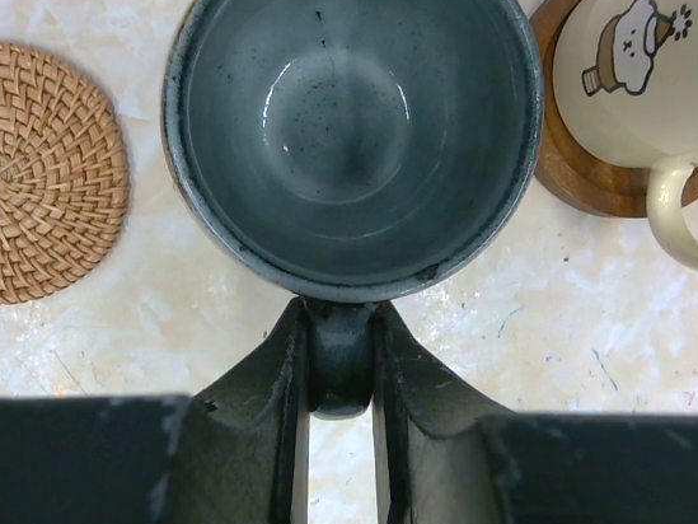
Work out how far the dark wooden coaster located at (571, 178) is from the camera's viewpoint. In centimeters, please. 20.9 centimeters
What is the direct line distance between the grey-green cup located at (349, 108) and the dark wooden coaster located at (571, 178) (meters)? 0.124 meters
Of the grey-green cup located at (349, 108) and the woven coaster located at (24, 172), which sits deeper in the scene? the woven coaster
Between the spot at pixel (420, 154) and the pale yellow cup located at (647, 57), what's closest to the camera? the spot at pixel (420, 154)
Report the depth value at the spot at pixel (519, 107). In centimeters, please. 11.1 centimeters
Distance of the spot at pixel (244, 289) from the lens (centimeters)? 20.7 centimeters
